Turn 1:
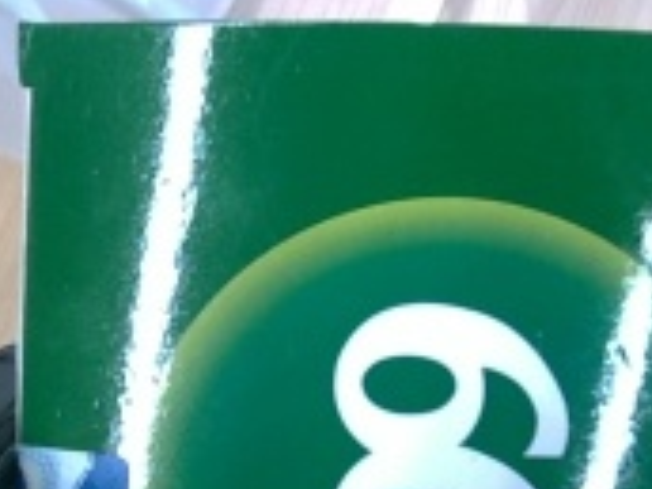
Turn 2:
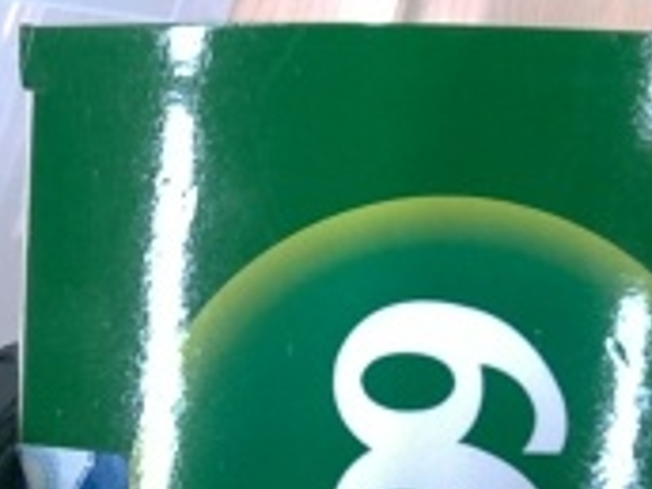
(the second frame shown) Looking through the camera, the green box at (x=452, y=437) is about 2.8 in away.
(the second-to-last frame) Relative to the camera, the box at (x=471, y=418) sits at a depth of 2.8 in.
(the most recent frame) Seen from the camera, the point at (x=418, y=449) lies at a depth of 2.8 in.
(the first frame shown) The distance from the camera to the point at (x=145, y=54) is 3.0 in.
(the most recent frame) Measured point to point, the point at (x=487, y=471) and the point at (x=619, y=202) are 1.0 in apart.
